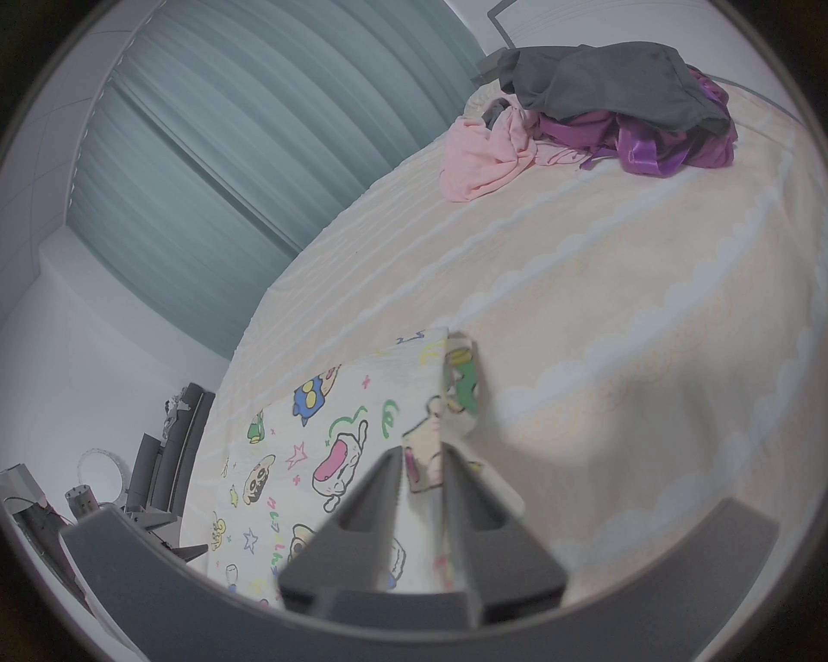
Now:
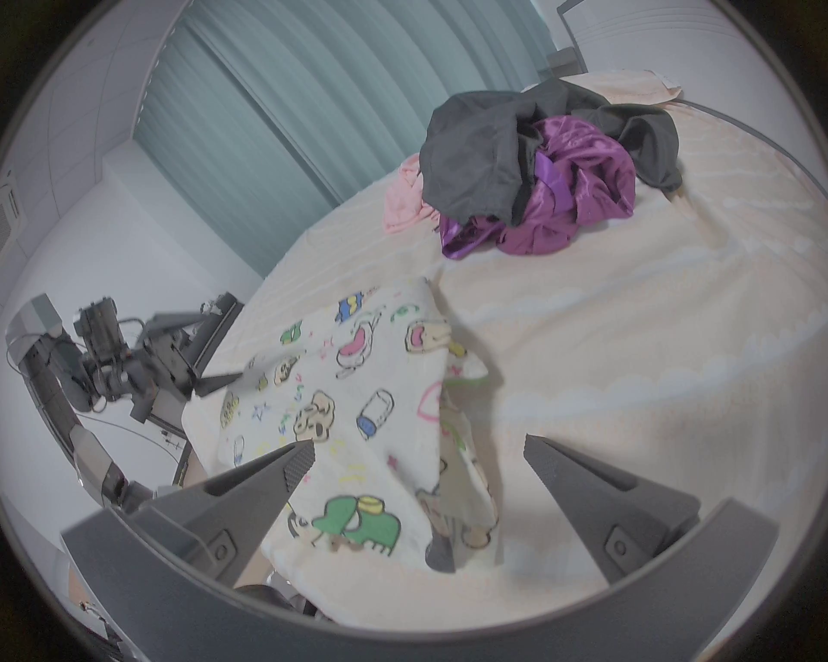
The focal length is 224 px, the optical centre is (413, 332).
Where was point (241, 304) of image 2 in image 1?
[210, 393]
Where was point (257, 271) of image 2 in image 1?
[219, 353]
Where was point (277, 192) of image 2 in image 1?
[227, 256]
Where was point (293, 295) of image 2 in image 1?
[310, 342]
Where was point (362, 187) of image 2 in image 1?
[322, 230]
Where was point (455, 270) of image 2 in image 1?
[688, 186]
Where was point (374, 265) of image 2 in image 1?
[515, 222]
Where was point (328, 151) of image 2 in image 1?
[279, 197]
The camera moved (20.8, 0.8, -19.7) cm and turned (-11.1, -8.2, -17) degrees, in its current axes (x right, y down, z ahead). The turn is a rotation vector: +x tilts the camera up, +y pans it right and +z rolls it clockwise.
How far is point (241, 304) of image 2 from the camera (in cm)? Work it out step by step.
In image 1: (210, 393)
Lens distortion: too large to triangulate
Depth ≈ 213.6 cm
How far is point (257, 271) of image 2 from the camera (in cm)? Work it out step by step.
In image 1: (219, 353)
Lens distortion: too large to triangulate
Depth ≈ 226.4 cm
